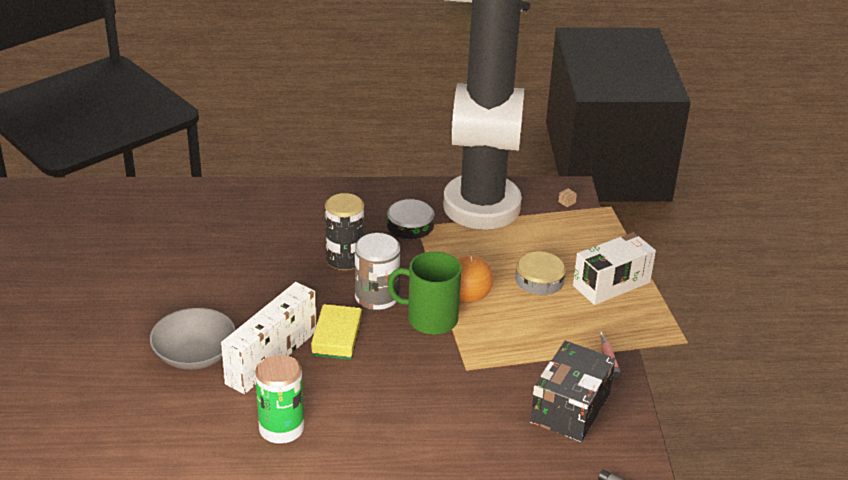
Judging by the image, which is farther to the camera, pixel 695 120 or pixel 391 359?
pixel 695 120

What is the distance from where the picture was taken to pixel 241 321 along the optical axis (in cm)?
204.3

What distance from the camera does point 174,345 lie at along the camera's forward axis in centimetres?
198.4

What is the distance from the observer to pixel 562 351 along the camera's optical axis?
1.893 meters

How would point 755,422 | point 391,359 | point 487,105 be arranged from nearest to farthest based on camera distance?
1. point 391,359
2. point 487,105
3. point 755,422

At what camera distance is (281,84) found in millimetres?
4276

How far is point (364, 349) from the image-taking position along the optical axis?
1.998 metres

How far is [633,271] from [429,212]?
0.382 metres

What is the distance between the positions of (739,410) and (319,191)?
4.322ft

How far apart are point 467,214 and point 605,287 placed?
301 millimetres

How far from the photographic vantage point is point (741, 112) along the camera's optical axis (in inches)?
166.06

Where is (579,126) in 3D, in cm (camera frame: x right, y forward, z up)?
(44.9, 360.4, 32.8)

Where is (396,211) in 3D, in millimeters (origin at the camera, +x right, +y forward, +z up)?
(-49, 2240, 51)

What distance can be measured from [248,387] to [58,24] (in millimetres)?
1733

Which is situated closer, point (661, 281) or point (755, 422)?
point (755, 422)

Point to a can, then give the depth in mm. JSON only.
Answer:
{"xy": [280, 398], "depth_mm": 1769}

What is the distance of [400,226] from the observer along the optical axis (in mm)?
2213

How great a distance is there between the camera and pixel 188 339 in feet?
6.556
